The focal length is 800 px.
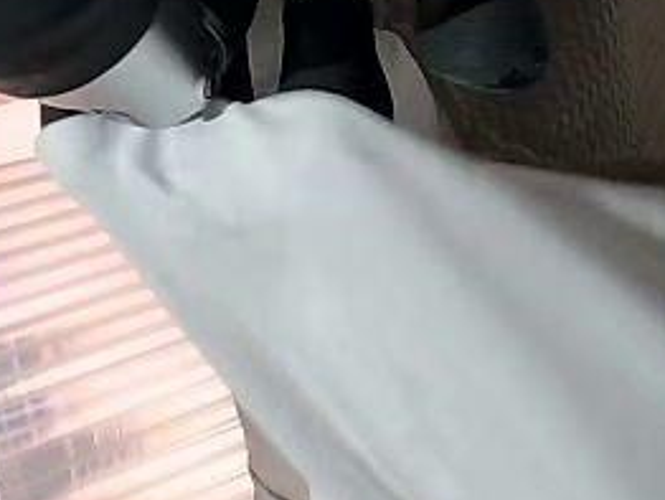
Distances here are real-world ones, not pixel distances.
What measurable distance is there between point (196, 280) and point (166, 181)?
19mm

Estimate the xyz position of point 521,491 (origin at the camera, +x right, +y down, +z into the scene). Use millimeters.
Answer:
(29, 37, 137)

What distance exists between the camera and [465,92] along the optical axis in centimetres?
14.1

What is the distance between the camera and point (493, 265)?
0.414ft

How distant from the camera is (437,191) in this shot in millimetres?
124

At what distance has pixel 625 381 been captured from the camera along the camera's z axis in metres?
0.126

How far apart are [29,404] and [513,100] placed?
39.64 inches

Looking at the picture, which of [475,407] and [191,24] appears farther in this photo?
[475,407]

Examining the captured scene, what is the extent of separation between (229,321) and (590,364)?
0.058 meters

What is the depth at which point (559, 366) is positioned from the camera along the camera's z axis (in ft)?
0.418

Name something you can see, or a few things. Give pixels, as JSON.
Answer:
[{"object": "white cloth", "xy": [582, 458]}]

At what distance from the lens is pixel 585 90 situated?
0.166m

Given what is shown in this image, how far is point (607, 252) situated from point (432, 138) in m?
0.031

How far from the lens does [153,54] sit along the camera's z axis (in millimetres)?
95

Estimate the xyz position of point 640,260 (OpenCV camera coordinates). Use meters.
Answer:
(0.045, 0.001, 0.128)

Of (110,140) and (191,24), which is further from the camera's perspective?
(110,140)

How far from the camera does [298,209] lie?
4.99 inches
